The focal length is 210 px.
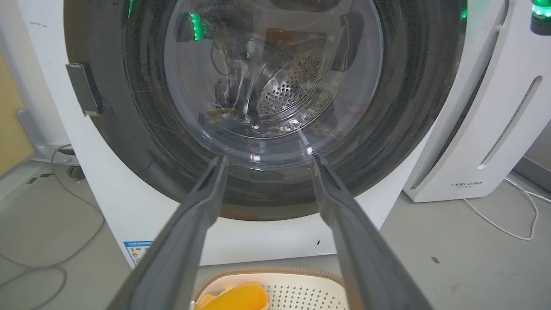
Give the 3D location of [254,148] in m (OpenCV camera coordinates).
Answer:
(-0.034, -0.002, 0.385)

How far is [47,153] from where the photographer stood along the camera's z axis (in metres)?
0.787

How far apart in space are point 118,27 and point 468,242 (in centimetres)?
103.1

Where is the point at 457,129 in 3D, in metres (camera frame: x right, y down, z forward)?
(0.575, -0.062, 0.632)

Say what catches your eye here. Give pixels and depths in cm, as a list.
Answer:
- white appliance marked FEELBIRD [495,128]: 61.4 cm

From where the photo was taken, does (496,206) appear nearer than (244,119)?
No

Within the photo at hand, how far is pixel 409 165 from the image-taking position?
0.422 m

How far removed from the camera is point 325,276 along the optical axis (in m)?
0.400

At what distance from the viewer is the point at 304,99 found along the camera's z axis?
370 mm

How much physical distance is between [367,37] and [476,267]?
0.753 m

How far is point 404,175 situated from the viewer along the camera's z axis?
43.7cm

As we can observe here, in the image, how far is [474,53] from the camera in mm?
545

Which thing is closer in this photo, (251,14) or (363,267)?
(363,267)

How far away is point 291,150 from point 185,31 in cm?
24.8

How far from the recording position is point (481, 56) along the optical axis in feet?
1.744

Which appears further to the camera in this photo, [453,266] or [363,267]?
[453,266]

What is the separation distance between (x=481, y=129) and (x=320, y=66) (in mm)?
621

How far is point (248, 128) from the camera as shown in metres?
0.376
